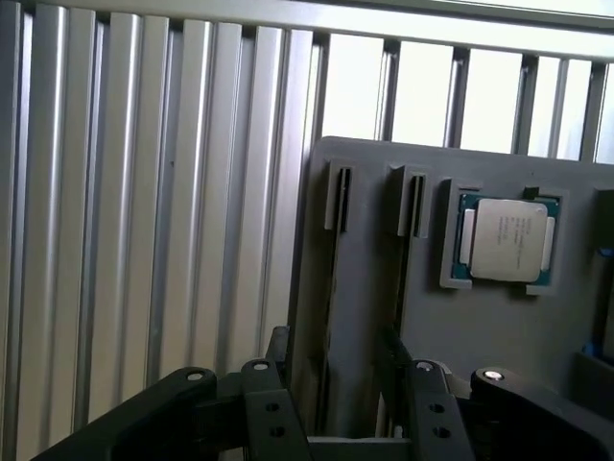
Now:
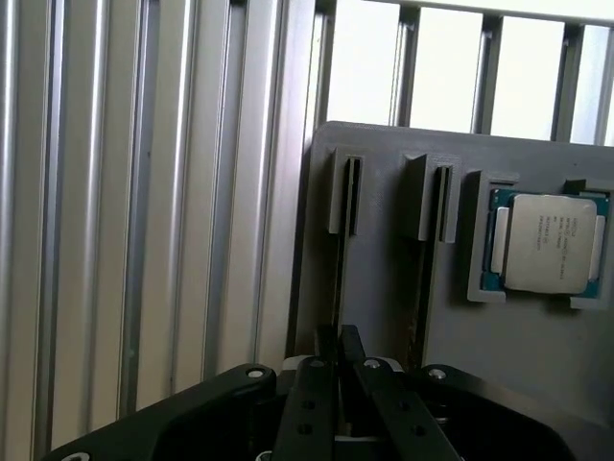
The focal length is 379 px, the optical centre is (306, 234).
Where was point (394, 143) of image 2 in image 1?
[380, 155]
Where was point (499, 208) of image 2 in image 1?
[466, 210]
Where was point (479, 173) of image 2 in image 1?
[450, 180]
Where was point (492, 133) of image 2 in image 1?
[461, 147]
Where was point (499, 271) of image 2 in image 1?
[466, 262]
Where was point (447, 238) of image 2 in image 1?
[421, 234]
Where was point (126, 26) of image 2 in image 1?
[154, 57]
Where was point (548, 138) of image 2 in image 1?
[509, 151]
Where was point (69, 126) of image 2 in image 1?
[106, 141]
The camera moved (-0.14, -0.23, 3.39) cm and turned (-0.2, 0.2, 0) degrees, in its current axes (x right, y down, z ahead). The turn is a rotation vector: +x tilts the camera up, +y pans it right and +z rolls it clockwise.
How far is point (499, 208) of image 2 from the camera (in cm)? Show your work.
Match in image 1: (466, 210)
Lens distortion: small
With the camera's turn undone = (466, 210) rotated by (0.2, -0.2, 0) degrees = (464, 209)
Disparity in x = 464 - 499 = -35 px
Pixels from centre = 464 - 306 = 158 px
Depth = (focal length * move right - pixels from centre * move ahead) / disparity = (379 * (-0.14) - 158 * 3.39) / (-35) = (-53.06 - 535.62) / (-35) = -588.68 / (-35) = 16.8 cm
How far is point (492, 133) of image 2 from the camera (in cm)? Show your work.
Match in image 1: (461, 147)
Lens distortion: small
With the camera's turn undone = (461, 147) rotated by (0.2, -0.2, 0) degrees = (460, 146)
Disparity in x = 460 - 492 = -32 px
Pixels from centre = 460 - 306 = 154 px
Depth = (focal length * move right - pixels from centre * move ahead) / disparity = (379 * (-0.14) - 154 * 3.39) / (-32) = (-53.06 - 522.06) / (-32) = -575.12 / (-32) = 18.0 cm
